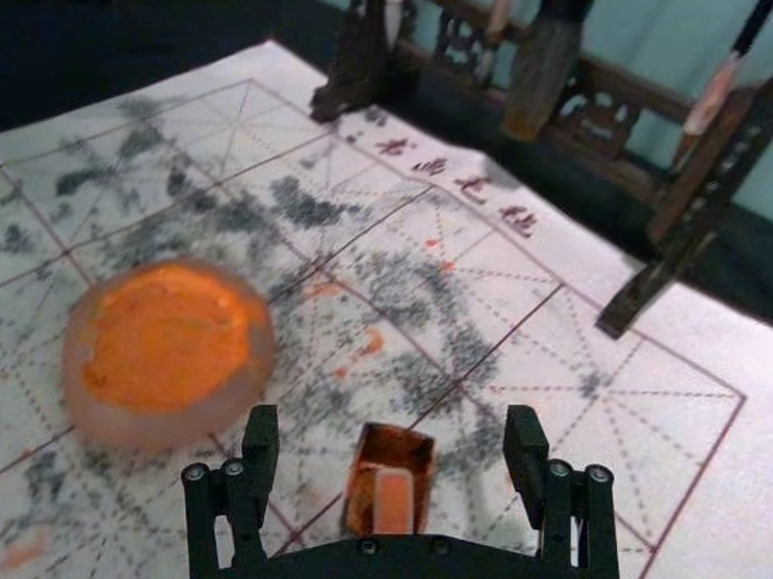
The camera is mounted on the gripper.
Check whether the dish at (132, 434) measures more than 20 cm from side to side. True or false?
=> False
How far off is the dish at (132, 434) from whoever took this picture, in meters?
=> 0.22 m
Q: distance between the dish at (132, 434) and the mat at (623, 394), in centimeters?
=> 22 cm
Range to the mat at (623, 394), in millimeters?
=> 262 mm
